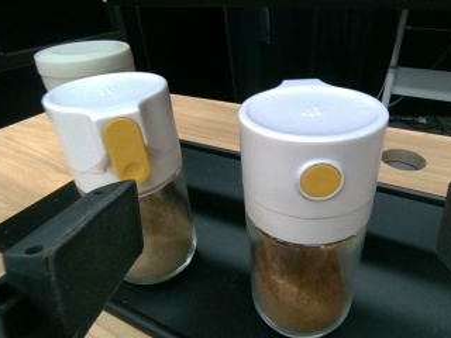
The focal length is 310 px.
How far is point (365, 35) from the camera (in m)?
1.75
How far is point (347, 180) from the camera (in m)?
0.11
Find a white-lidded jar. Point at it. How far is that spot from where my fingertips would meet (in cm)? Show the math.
Where the fingertips would meet: at (284, 186), depth ≈ 11.2 cm
White-lidded jar: at (313, 123), depth ≈ 11.3 cm
Ahead = object depth − fingertip depth = 11.3 − 11.2 = 0.1 cm
Right of the fingertips ≈ 1.1 cm
Down from the fingertips ≈ -2.3 cm
Straight-line distance = √(ahead² + right² + down²) = √(0.1² + 1.1² + (-2.3)²) = 2.6 cm
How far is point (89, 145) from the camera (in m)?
0.14
